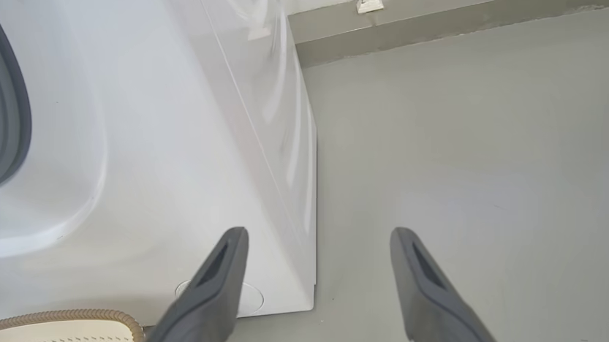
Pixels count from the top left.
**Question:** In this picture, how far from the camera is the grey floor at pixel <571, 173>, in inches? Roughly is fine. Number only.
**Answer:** 20

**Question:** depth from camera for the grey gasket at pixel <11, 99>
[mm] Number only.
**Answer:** 261

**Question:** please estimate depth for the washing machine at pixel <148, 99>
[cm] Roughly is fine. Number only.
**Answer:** 24

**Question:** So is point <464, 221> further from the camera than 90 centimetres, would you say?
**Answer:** no

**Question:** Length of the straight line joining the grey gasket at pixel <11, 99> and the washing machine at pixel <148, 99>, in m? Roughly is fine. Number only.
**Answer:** 0.11

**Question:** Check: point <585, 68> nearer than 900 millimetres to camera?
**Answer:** yes

